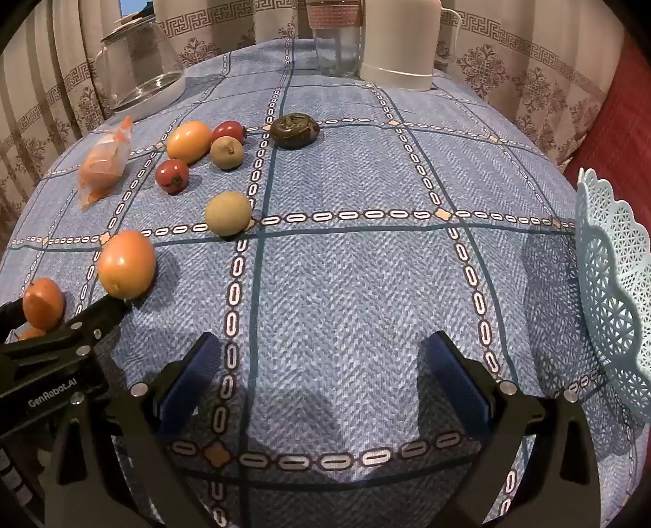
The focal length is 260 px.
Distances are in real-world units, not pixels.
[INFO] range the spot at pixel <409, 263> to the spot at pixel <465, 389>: 3.0 inches
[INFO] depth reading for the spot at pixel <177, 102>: 12.3 inches
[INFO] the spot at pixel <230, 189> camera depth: 6.8 inches
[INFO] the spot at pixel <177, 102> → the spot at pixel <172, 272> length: 14.4 inches
